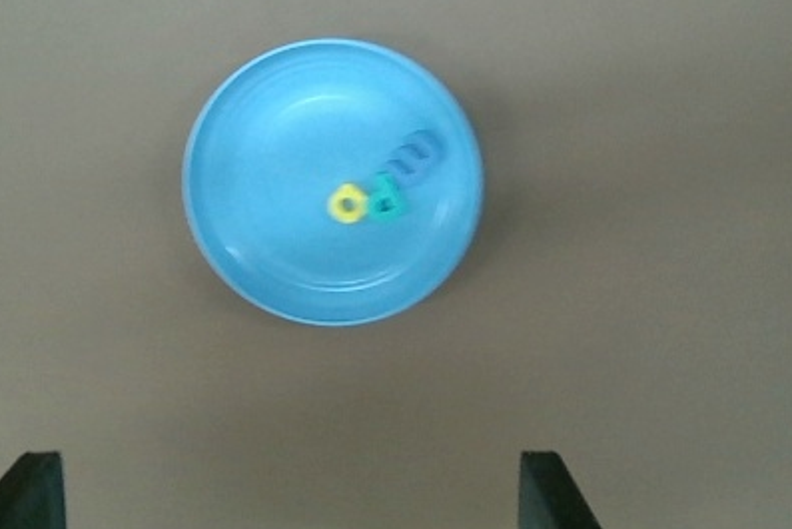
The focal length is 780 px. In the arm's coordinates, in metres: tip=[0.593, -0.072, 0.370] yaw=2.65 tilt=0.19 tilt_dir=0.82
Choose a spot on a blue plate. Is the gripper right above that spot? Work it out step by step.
Blue plate: pixel (334, 168)
Where the gripper would land: (354, 121)
Gap right in the picture ≈ -0.015 m
Gap up in the picture ≈ -0.034 m
Picture right, in the arm's axes = (cos(yaw), sin(yaw)) = (cos(2.65), sin(2.65)) = (-0.882, 0.472)
Picture up, in the arm's axes = (-sin(yaw), cos(yaw)) = (-0.472, -0.882)
Move = gap right · picture right + gap up · picture up = -0.015 · (-0.882, 0.472) + (-0.034) · (-0.472, -0.882) = (0.029, 0.023) m
Goal = tip + move = (0.593, -0.072) + (0.029, 0.023) = (0.622, -0.049) m
Distance to move = √(0.029² + 0.023²) = 0.037 m
Lined up (within 0.02 m)? 0.037 ≥ 0.02, so no
